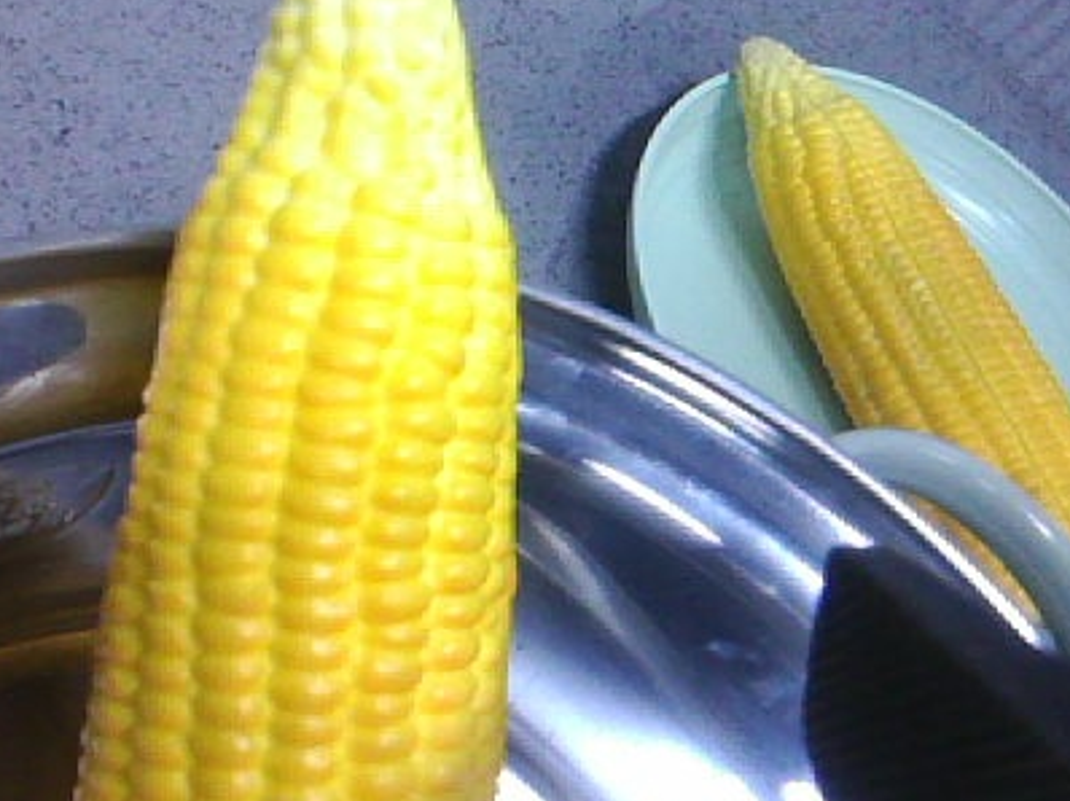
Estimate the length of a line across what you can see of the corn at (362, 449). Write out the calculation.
Physical size ≈ 4.0 cm
Opposite edges: (140, 434), (515, 460)
Apparent size = √((515 - 140)² + (460 - 434)²) = 376 px
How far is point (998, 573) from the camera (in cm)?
21.4
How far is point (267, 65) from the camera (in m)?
0.14
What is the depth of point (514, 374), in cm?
14.3
